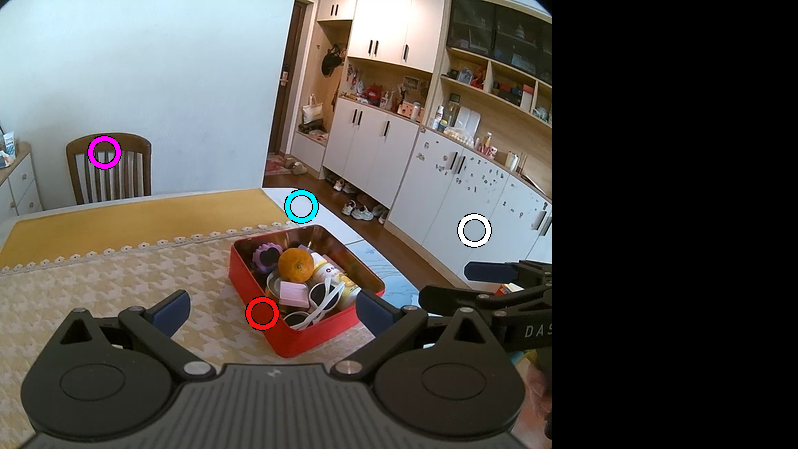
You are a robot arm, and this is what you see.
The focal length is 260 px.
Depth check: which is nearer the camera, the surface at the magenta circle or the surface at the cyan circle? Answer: surface at the cyan circle
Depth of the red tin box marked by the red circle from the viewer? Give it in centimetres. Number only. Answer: 32.6
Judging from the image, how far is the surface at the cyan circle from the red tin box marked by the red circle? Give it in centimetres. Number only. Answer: 38.6
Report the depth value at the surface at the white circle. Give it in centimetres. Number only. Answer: 144.8
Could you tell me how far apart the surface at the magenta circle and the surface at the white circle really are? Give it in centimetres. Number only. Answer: 229.1
